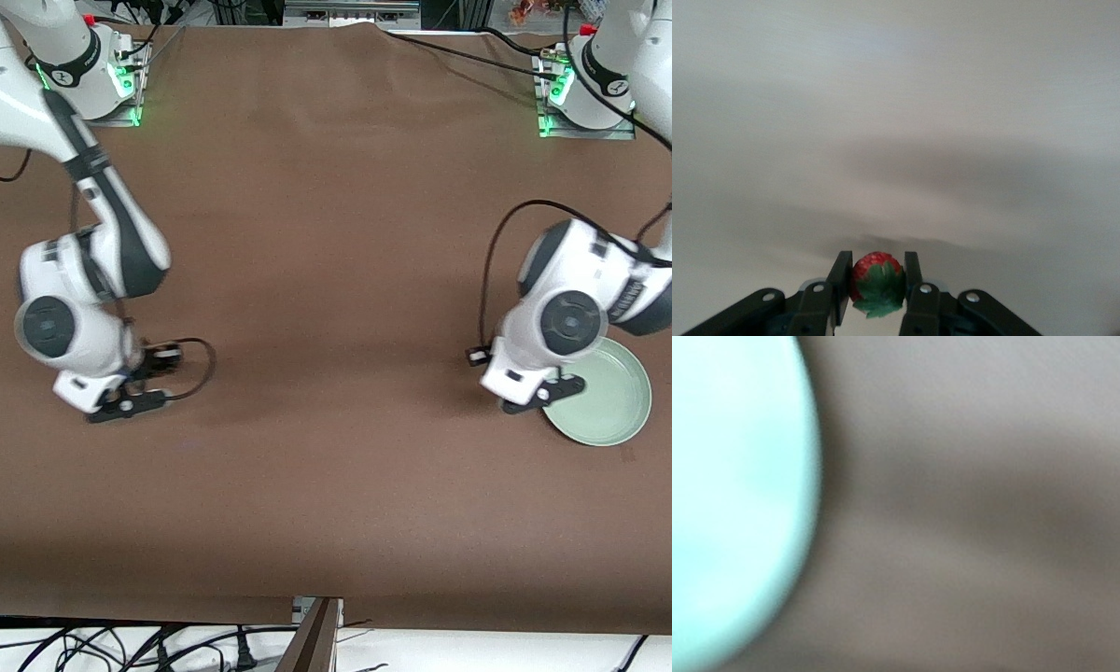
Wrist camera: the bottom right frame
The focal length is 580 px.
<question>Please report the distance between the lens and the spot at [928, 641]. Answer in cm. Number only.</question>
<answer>23.2</answer>
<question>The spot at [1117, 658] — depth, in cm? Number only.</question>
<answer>21.5</answer>
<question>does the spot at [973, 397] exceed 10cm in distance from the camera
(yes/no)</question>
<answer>yes</answer>
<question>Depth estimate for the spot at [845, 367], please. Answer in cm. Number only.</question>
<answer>21.7</answer>
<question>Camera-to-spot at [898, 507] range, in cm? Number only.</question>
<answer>22.3</answer>
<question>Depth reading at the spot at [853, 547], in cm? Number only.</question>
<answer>23.0</answer>
